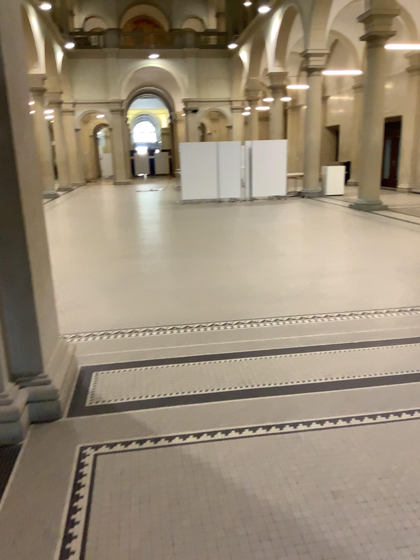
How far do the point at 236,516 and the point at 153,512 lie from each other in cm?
37

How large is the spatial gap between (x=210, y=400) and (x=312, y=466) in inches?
33.2

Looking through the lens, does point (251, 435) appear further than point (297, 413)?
No

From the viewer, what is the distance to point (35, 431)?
272cm

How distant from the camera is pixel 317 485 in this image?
7.19ft

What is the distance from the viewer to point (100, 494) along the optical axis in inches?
85.4

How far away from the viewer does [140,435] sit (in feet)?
8.62

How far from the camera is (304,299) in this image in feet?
15.6

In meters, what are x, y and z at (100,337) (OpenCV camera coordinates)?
(-0.95, 0.55, 4.05)

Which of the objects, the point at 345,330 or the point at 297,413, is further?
the point at 345,330

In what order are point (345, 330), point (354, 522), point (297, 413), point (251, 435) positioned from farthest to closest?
point (345, 330) → point (297, 413) → point (251, 435) → point (354, 522)

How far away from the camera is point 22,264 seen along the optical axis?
8.90ft

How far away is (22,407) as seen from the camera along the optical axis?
261 cm

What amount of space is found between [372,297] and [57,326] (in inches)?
121

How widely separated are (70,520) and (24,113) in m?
2.15

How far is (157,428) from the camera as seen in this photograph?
2.69 metres

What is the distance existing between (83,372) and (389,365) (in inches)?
88.2

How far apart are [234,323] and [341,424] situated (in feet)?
5.76

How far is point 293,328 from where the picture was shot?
4188 millimetres

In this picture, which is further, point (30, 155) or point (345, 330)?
point (345, 330)

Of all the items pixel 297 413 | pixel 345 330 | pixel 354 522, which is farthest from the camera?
pixel 345 330

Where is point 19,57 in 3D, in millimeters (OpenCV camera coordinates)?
(-1094, -1253, 2674)

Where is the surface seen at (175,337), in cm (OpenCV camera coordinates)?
(-30, 55, 404)
